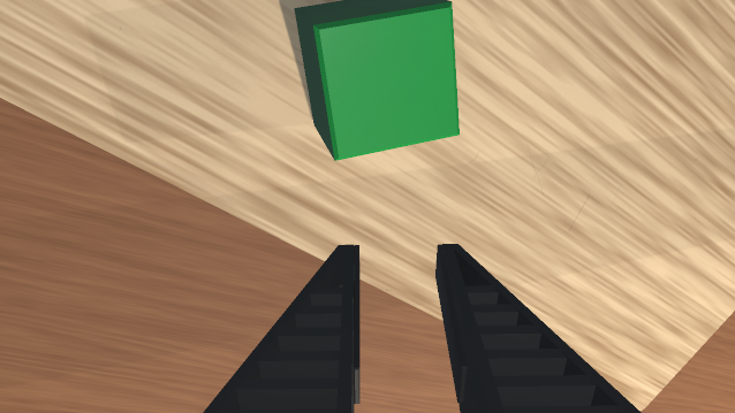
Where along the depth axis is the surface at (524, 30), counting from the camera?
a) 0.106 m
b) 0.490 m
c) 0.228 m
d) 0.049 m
c) 0.228 m
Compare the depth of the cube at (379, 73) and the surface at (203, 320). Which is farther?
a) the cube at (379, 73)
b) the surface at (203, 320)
b) the surface at (203, 320)
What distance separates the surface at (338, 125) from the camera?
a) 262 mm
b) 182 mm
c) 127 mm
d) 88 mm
b) 182 mm
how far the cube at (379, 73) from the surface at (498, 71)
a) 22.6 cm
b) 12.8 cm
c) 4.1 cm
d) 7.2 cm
d) 7.2 cm
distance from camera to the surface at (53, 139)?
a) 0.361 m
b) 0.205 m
b) 0.205 m
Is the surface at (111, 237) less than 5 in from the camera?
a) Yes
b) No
b) No
